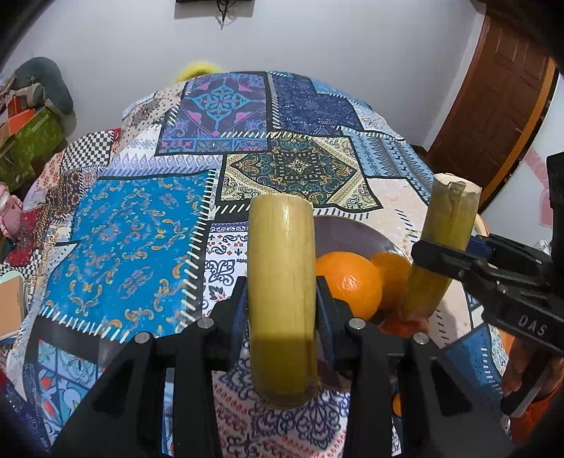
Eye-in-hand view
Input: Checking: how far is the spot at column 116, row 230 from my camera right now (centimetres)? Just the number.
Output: 20.7
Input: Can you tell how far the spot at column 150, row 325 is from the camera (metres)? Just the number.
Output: 0.149
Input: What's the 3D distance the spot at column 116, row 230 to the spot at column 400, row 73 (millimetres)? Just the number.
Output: 1864
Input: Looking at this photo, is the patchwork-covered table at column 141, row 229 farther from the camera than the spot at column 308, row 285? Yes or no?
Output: Yes.
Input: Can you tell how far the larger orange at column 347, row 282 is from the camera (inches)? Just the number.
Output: 5.7
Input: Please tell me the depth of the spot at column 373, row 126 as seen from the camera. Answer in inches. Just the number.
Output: 17.2
